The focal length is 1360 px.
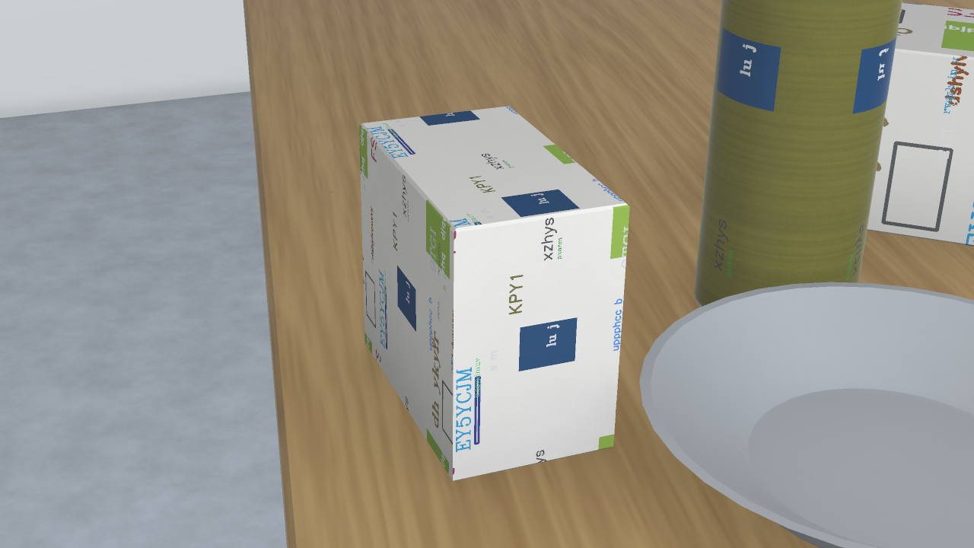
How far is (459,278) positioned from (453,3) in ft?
1.60

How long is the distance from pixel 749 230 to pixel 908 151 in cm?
11.1

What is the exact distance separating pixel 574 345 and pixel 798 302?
0.09 m

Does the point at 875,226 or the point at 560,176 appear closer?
the point at 560,176

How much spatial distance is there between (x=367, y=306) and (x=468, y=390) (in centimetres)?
7.7

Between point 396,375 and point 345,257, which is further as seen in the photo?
point 345,257

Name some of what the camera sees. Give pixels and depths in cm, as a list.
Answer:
- box (492, 287): 34.4 cm

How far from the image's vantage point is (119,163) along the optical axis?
2607 millimetres

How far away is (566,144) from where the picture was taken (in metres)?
0.59

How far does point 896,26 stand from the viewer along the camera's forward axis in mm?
402

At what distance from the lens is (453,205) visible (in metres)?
0.35

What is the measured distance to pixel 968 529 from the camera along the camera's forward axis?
344 mm

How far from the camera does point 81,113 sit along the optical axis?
2855 millimetres

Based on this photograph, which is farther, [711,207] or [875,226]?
[875,226]

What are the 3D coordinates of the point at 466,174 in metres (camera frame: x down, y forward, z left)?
(-0.027, 0.364, 0.005)

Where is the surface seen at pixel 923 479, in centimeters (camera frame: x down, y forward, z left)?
(5.5, 36.4, -11.7)

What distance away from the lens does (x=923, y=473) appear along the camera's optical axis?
367 millimetres

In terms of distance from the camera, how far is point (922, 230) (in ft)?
1.67
